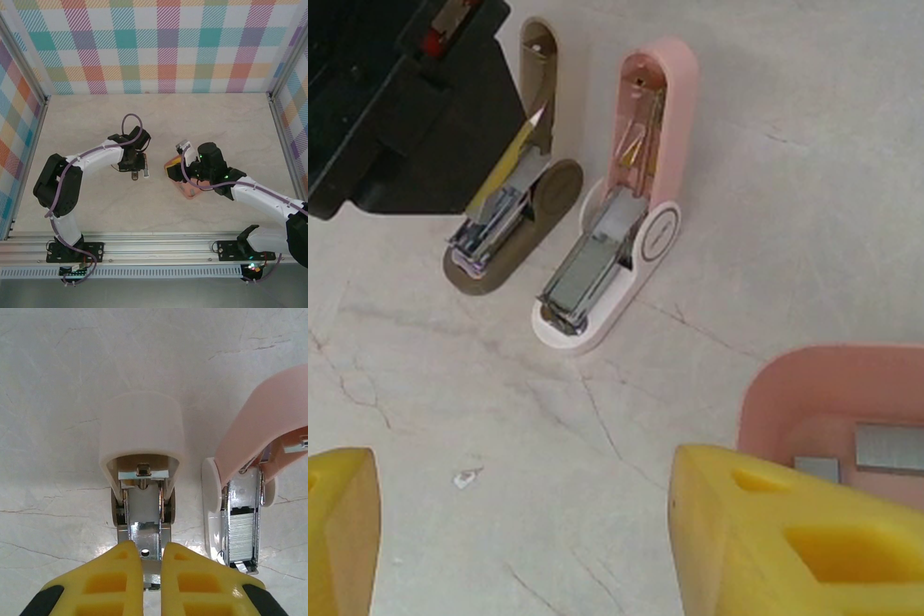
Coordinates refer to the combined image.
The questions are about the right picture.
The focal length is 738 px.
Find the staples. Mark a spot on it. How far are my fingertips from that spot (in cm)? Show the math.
Where the fingertips would meet: at (520, 485), depth ≈ 9.3 cm
Staples: at (909, 448), depth ≈ 20.4 cm
Ahead = object depth - fingertip depth = 20.4 - 9.3 = 11.1 cm
Right of the fingertips ≈ 11.1 cm
Down from the fingertips ≈ 3.2 cm
Total distance = √(ahead² + right² + down²) = √(11.1² + 11.1² + 3.2²) = 16.0 cm
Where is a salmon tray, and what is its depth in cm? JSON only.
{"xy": [895, 364], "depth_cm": 18.8}
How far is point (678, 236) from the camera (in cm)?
27.0
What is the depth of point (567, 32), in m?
0.346
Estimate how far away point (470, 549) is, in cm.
24.0
